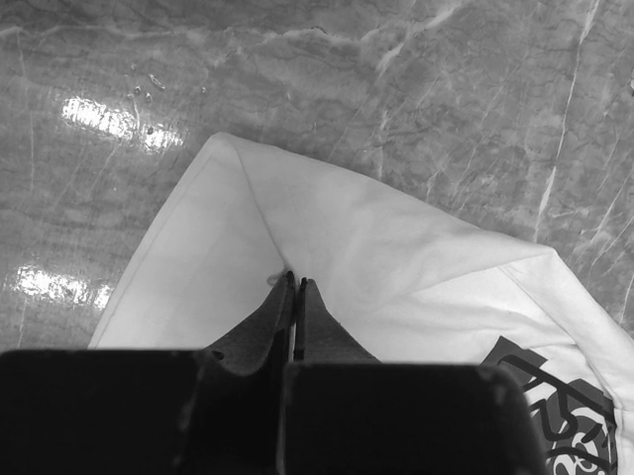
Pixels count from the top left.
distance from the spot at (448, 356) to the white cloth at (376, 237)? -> ~4.1 inches.
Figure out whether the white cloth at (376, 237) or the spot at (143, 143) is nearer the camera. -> The spot at (143, 143).
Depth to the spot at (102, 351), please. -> ~1.4 inches.
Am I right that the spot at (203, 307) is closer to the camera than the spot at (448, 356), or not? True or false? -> True.
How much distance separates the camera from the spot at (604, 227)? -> ~11.1 inches.
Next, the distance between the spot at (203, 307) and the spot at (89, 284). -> ~2.2 inches.
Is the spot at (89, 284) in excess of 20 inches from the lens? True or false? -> False.
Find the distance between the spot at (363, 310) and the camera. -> ~9.0 inches.
